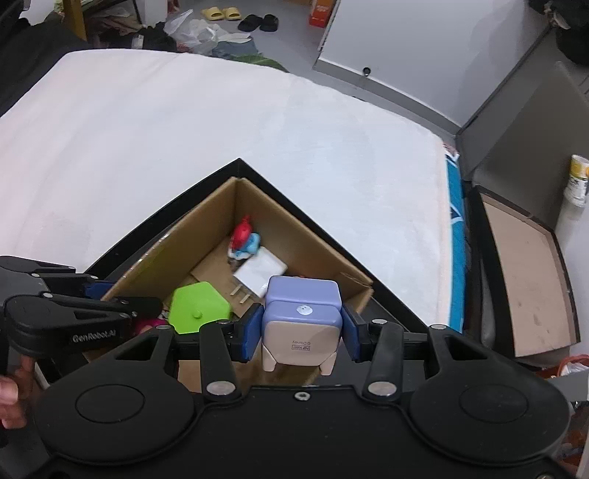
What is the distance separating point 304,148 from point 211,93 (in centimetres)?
20.1

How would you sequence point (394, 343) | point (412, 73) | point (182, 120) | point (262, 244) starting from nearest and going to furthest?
point (394, 343), point (262, 244), point (182, 120), point (412, 73)

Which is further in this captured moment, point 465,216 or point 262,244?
point 465,216

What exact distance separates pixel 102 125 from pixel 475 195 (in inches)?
27.95

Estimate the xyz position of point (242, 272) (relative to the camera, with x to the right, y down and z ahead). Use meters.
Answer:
(-0.061, 0.028, 0.272)

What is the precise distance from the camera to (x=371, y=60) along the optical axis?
1185mm

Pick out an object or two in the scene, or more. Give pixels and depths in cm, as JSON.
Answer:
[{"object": "cardboard box", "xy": [295, 228], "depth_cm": 23.8}, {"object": "white charger", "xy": [260, 276], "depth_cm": 27.6}]

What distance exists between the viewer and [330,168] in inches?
15.91

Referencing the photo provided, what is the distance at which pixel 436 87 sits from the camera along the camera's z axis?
1193 millimetres

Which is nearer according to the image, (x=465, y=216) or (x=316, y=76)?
(x=465, y=216)

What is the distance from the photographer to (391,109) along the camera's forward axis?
1.32 metres

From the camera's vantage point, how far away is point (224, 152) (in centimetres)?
37.2

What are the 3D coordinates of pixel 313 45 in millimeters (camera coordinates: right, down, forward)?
(69, -1278, 1430)

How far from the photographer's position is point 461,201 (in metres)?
0.45

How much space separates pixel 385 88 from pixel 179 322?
153.0 centimetres

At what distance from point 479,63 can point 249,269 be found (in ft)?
4.92

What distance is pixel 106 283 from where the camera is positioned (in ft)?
0.63

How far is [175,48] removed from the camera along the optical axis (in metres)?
0.98
